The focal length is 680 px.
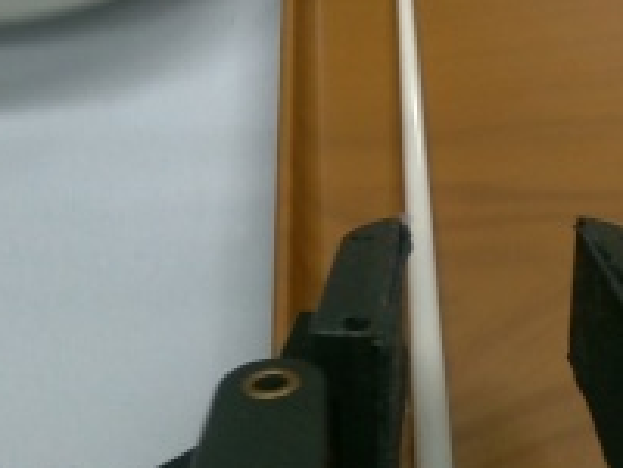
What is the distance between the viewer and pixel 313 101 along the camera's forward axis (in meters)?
0.172

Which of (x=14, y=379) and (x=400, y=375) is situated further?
(x=14, y=379)

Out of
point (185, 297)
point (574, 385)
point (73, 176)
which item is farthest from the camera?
point (73, 176)

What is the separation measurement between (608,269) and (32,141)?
0.143 meters

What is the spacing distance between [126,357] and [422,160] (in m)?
0.077

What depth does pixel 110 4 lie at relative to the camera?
20.2 cm

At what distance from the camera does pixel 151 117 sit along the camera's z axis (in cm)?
17.7

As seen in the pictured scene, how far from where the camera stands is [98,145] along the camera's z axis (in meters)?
0.173

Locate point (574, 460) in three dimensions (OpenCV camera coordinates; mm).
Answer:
(49, 42, 119)

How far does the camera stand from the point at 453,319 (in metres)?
0.137

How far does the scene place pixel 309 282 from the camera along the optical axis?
0.468 ft

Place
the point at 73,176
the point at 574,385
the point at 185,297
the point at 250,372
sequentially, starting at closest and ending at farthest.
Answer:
the point at 250,372 < the point at 574,385 < the point at 185,297 < the point at 73,176

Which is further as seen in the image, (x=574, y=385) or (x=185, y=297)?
(x=185, y=297)

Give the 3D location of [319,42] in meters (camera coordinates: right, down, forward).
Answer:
(0.003, -0.052, 0.185)

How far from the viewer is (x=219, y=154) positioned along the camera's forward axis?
16.9cm

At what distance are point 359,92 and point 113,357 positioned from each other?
0.086 m

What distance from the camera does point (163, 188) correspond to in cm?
16.4

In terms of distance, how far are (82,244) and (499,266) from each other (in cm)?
9.1

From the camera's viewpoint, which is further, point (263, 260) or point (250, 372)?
point (263, 260)

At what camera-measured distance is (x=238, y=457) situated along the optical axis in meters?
0.063

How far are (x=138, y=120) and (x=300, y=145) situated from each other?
44 millimetres

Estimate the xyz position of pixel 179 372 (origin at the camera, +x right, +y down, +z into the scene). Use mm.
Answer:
(-25, 27, 138)

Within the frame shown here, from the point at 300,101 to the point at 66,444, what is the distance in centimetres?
9.0
